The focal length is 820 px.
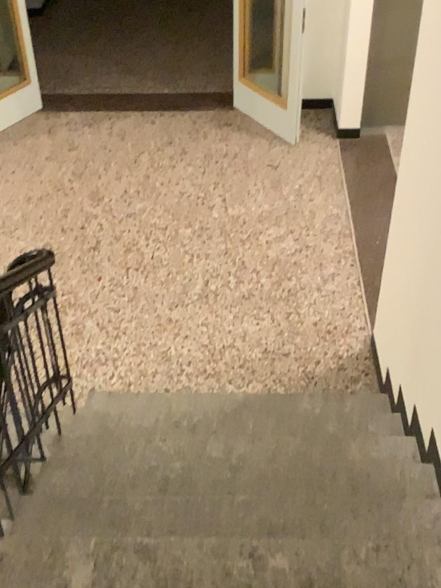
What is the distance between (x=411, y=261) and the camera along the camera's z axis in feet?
12.3

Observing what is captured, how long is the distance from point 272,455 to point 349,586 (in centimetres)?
102

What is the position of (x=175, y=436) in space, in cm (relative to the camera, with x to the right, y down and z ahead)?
(-20, 62, 355)

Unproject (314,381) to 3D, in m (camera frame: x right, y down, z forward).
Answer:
(0.50, 0.47, 4.33)

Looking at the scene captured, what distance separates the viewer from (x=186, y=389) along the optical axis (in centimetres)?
418

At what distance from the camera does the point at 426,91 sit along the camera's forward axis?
11.3 feet

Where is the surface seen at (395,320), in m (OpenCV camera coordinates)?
(0.88, 0.13, 4.14)

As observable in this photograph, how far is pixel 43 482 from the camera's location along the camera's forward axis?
3.06m

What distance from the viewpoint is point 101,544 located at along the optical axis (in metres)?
2.58

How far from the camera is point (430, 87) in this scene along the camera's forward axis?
338 cm

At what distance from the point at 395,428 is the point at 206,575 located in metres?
1.55

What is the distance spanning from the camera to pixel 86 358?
4534 mm

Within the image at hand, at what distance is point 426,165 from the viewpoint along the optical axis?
348cm

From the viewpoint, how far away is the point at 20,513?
2.78 meters
